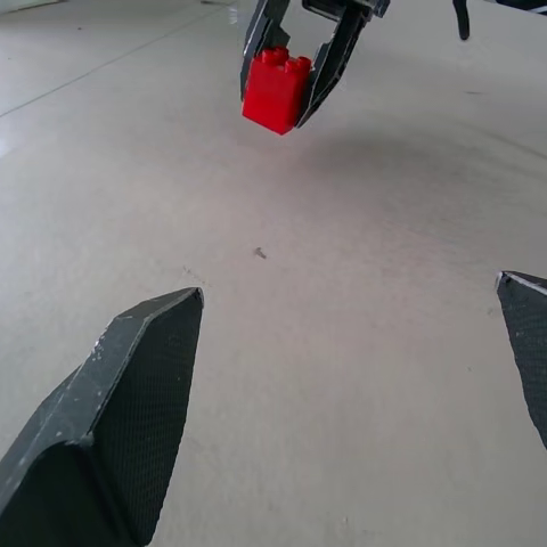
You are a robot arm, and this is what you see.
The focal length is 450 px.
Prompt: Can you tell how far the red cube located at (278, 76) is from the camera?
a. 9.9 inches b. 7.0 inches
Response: a

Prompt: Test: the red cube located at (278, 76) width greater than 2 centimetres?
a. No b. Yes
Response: b

